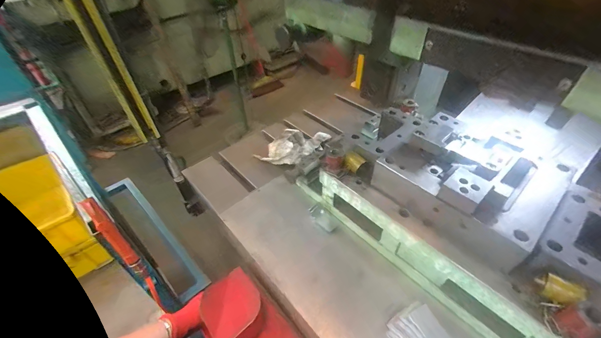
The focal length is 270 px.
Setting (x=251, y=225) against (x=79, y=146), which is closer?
(x=251, y=225)

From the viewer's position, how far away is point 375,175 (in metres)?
0.59

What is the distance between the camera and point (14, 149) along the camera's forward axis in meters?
0.78

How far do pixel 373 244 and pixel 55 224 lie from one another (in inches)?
30.32

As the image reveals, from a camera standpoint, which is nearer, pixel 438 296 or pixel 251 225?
pixel 438 296

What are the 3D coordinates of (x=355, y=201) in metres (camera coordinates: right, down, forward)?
(0.121, 0.071, 0.596)

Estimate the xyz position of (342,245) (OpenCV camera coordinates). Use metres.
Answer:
(0.097, 0.178, 0.635)

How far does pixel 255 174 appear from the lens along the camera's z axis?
0.84m

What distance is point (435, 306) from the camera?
528 millimetres

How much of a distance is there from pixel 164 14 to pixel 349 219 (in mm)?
2383

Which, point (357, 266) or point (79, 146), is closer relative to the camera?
point (357, 266)

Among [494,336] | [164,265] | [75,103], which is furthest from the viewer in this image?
[75,103]

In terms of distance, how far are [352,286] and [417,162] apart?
0.29 metres

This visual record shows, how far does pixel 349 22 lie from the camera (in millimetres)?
398

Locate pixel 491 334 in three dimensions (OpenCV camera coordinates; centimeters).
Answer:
(34.5, 29.9, 49.2)

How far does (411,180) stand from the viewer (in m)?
0.53

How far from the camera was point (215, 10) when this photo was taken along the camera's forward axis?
1836 millimetres

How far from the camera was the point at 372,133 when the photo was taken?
862mm

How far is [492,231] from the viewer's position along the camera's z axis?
442mm

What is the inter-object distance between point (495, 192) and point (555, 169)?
0.18 m

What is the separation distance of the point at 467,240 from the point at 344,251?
0.25 m

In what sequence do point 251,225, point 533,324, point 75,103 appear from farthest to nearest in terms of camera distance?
point 75,103
point 251,225
point 533,324

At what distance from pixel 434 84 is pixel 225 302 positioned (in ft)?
3.36
